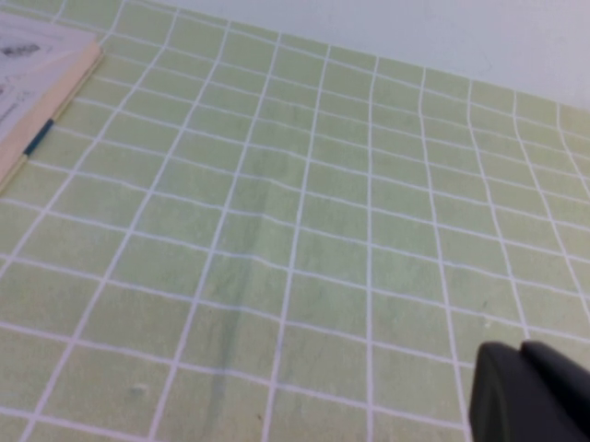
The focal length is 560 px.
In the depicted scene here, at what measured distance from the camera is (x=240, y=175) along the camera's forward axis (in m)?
0.382

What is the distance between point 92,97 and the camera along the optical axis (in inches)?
16.04

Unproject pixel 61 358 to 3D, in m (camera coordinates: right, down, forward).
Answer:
(-0.104, 0.057, 0.254)

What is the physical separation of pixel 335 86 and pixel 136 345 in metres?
0.321

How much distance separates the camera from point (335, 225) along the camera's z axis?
36.7 centimetres

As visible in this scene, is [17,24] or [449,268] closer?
[449,268]

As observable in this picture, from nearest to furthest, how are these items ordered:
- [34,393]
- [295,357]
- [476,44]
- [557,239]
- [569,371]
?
[569,371] → [34,393] → [295,357] → [557,239] → [476,44]

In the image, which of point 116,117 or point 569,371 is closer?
point 569,371

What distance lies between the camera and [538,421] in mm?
85

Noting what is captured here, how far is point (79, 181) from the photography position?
13.40 inches

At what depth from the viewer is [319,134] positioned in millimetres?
442

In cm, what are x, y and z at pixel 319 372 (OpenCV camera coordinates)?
(1.3, 7.0, 28.1)

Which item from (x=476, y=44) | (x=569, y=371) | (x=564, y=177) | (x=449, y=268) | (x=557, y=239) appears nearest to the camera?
(x=569, y=371)

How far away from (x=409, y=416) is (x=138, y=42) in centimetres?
37.3

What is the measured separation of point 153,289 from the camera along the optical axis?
294 mm

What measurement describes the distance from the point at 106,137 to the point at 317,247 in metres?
0.161

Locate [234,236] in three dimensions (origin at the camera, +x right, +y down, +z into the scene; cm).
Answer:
(-3.5, 0.2, 33.8)

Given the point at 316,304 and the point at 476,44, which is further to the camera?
the point at 476,44

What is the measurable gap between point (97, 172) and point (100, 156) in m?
0.018

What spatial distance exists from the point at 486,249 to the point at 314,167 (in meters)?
0.133

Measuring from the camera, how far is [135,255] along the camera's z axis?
30.8cm

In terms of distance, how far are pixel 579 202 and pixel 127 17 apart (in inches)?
16.37

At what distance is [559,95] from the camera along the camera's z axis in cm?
58.2
